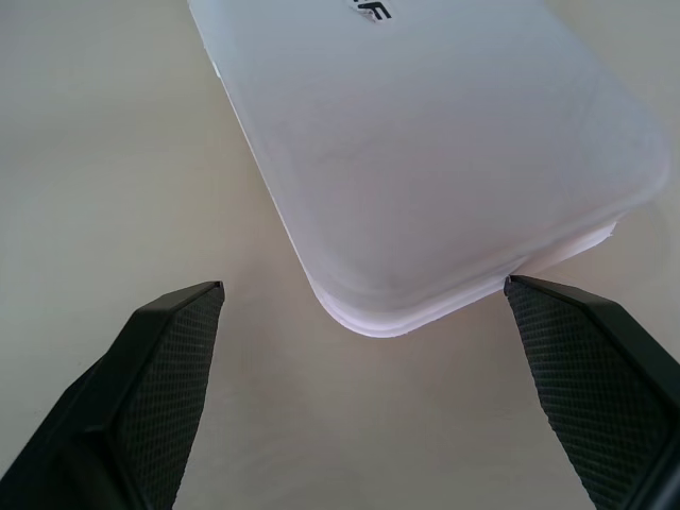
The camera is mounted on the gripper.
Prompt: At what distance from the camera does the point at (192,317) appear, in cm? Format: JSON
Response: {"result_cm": 8.0}

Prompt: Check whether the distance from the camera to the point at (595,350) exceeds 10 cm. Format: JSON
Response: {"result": false}

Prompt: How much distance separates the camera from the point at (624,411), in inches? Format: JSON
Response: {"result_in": 2.5}

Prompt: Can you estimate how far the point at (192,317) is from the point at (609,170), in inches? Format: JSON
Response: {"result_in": 4.0}

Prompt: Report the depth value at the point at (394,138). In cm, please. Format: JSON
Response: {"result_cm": 10.6}

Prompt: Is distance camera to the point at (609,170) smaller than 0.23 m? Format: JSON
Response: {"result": true}

